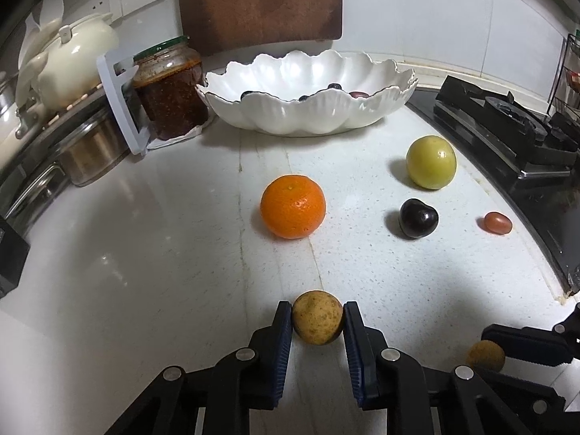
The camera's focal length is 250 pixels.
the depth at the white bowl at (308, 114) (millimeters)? roughly 199 millimeters
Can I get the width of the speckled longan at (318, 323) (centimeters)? roughly 2.4 centimeters
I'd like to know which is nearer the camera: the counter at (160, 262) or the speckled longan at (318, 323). the speckled longan
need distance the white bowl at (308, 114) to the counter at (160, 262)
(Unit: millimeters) roughly 177 millimeters
